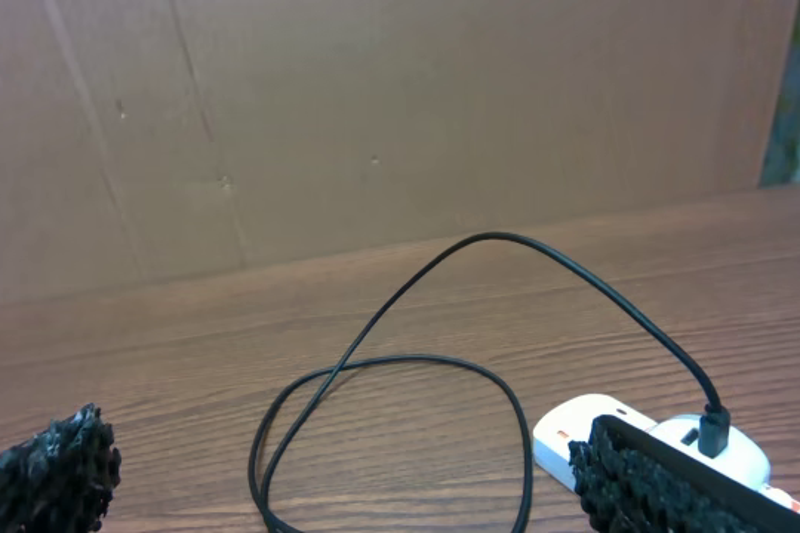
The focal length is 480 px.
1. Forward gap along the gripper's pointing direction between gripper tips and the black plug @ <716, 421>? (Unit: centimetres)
About 9.7 cm, forward only.
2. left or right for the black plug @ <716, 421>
Right!
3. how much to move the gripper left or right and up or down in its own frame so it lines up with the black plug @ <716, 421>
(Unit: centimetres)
Move the gripper 16.4 cm right and 8.4 cm down.
